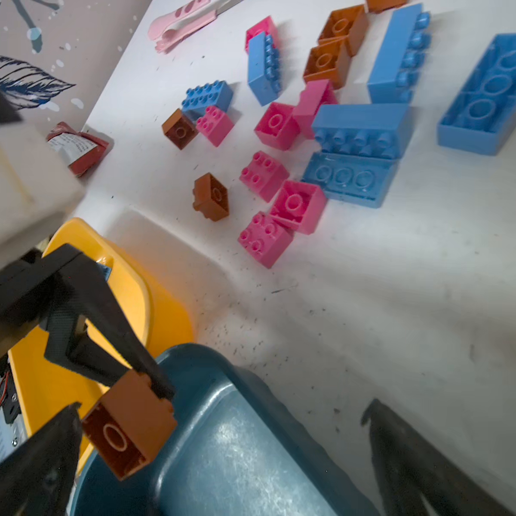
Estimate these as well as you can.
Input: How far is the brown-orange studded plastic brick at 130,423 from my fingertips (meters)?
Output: 0.050 m.
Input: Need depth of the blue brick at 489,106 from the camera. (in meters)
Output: 0.171 m.
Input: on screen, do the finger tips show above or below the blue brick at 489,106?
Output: Below.
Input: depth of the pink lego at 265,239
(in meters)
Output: 0.233 m.
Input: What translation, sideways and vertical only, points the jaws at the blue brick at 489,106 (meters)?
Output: Right by 0.158 m and up by 0.083 m.
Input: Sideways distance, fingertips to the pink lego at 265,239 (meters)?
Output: Right by 0.035 m.
